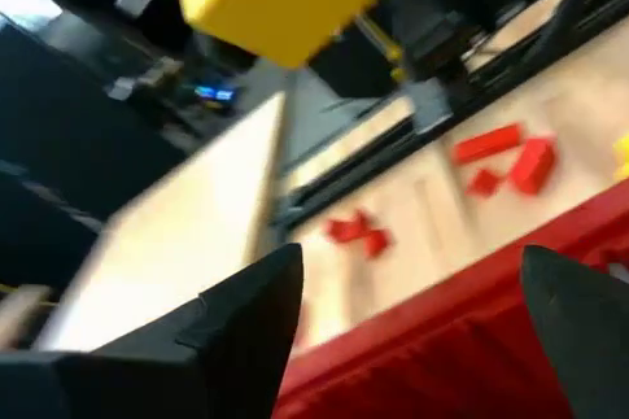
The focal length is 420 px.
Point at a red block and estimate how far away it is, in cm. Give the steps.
Position in the image: (502, 139)
Edge pixels: (454, 155), (520, 133)
Size in the image = sqrt((520 - 454)**2 + (155 - 133)**2) = 70 px
Actual size ~ 9.0 cm
Distance = focal length * actual size / size in the image = 420 * 9.0 / 70 = 54.0 cm
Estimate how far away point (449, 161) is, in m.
0.589
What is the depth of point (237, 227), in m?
0.769
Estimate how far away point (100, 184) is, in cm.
293.2
